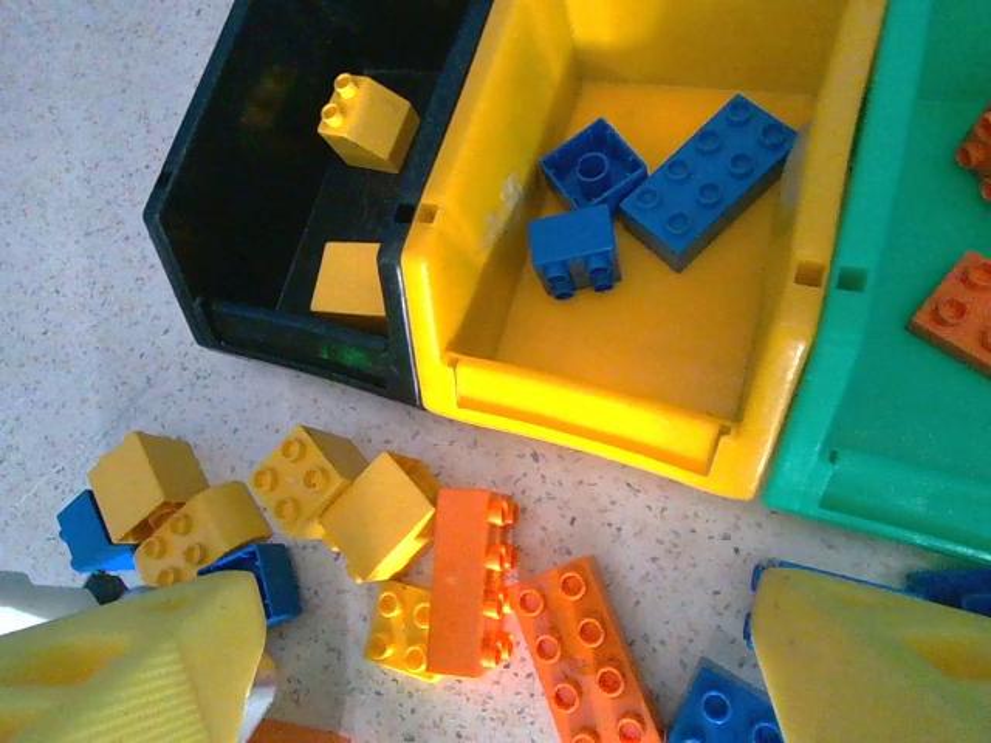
Which way do we move the side-lying blue lego at pixel <267, 561> to line it up with the gripper, right or left in the photo?
Answer:
right
Taking the small blue lego at pixel <573, 243> as the reference point, is the side-lying blue lego at pixel <267, 561> to the right or to the left in the picture?
Answer:
left
Which side of the image would the orange brick at pixel <569, 626> move toward on its way to the side-lying blue lego at pixel <267, 561>, the left or the right?
Answer:
left
